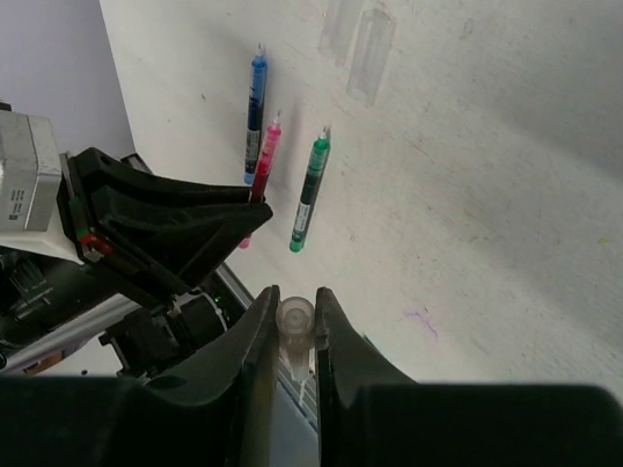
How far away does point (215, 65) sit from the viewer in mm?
359

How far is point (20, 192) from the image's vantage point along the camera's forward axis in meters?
0.20

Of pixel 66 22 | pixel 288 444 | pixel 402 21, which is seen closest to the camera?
pixel 402 21

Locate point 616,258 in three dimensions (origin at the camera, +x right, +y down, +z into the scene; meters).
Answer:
(0.111, 0.009, 0.161)

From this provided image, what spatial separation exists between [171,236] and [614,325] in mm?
228

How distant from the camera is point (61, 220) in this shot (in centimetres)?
24.0

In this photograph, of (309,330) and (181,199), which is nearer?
(309,330)

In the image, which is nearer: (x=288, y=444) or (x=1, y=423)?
(x=1, y=423)

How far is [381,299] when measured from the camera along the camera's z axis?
29.9 centimetres

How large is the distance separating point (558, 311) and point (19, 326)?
28.8cm

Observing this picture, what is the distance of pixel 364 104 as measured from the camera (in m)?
0.24

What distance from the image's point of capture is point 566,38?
147 mm

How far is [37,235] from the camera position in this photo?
0.21m

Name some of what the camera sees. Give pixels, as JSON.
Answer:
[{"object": "clear plastic cap", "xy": [294, 314]}]

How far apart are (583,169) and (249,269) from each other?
369 millimetres

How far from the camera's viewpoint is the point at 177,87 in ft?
1.46

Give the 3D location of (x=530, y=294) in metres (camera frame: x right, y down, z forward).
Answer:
(0.097, 0.027, 0.198)
